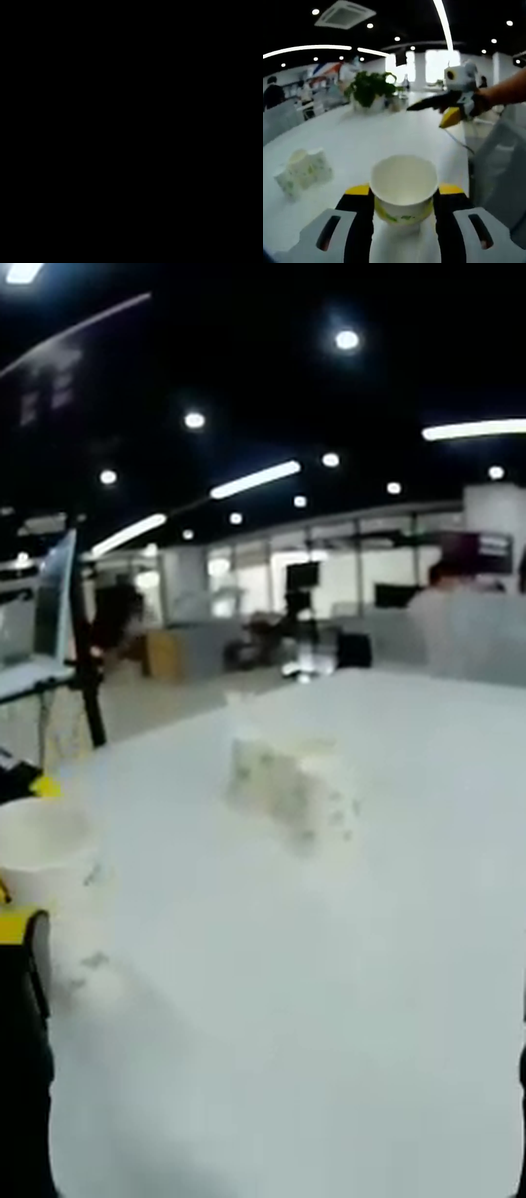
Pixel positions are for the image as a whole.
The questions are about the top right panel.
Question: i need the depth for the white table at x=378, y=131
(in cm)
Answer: About 50.9 cm.

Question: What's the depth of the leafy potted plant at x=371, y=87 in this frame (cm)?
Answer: About 68.4 cm.

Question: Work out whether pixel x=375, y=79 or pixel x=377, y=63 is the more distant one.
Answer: Pixel x=377, y=63.

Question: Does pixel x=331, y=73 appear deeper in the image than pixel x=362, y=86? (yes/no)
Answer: Yes.

